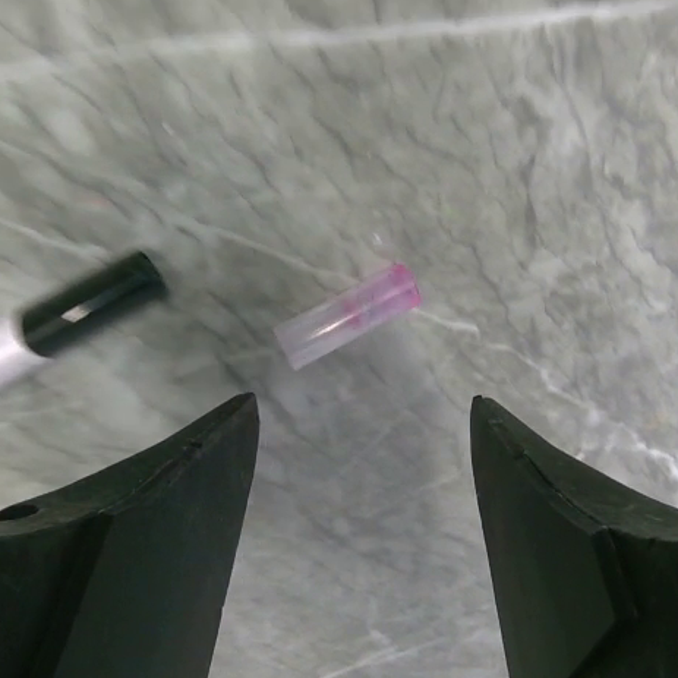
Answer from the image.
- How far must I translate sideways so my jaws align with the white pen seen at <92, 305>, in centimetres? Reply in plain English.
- For the white pen seen at <92, 305>: 5.9 centimeters to the left.
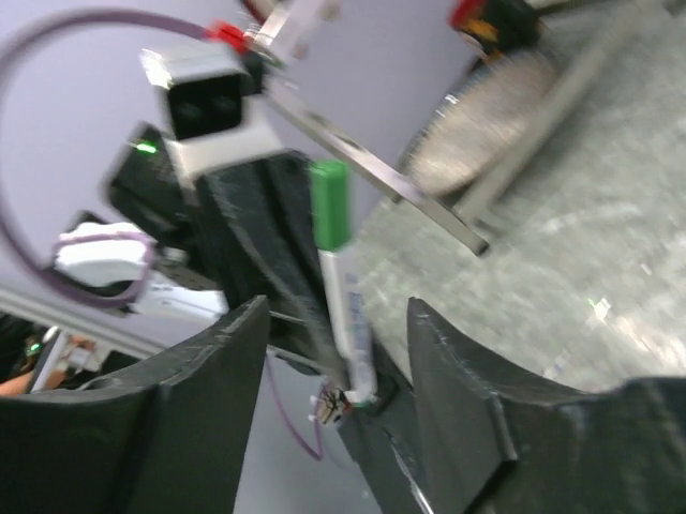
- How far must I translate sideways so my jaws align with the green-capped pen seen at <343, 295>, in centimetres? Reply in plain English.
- For the green-capped pen seen at <343, 295>: 0.2 centimeters to the right.
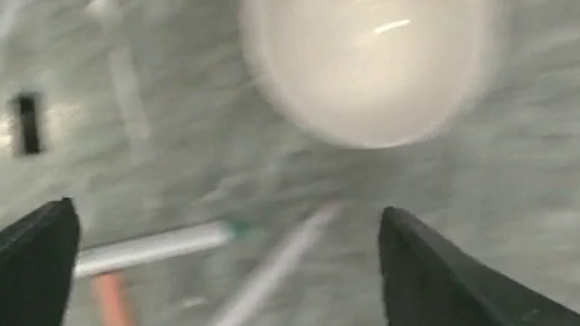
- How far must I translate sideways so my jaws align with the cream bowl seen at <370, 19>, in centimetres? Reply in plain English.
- For the cream bowl seen at <370, 19>: 6.5 centimeters to the right.
